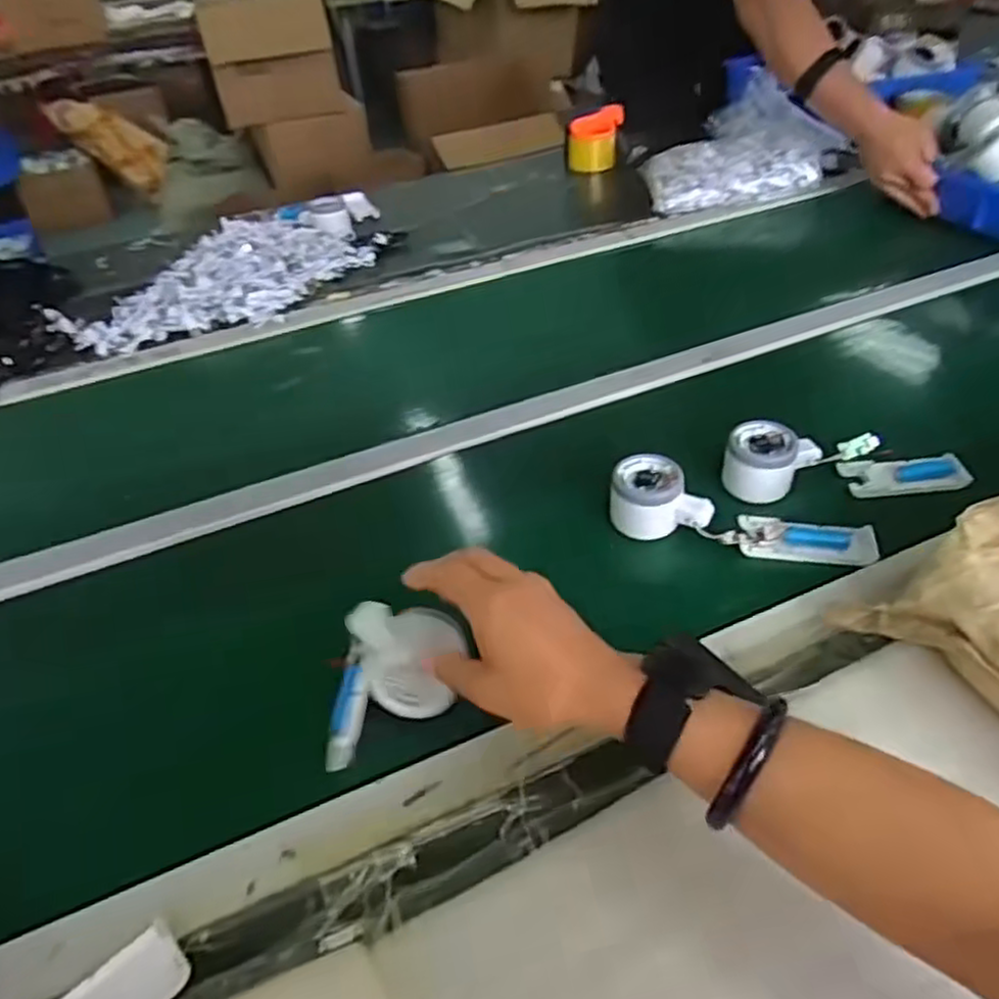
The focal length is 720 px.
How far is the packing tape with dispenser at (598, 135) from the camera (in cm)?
132.5
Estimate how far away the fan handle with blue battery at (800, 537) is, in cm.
59.2
